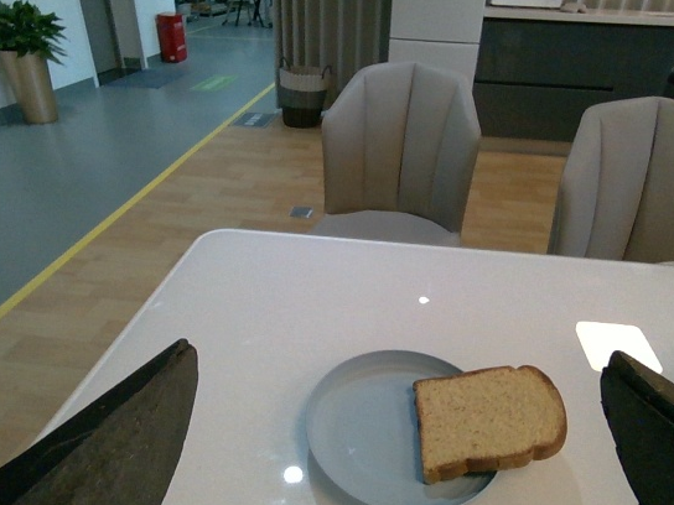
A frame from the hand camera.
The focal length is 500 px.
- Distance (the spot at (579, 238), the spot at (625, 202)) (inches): 5.6
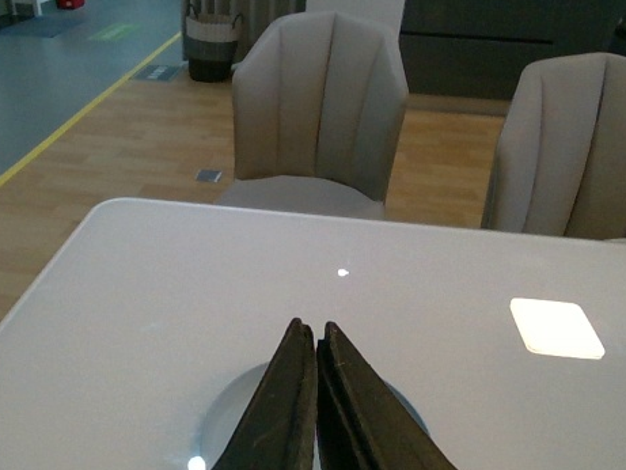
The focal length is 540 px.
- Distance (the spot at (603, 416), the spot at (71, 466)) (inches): 19.8
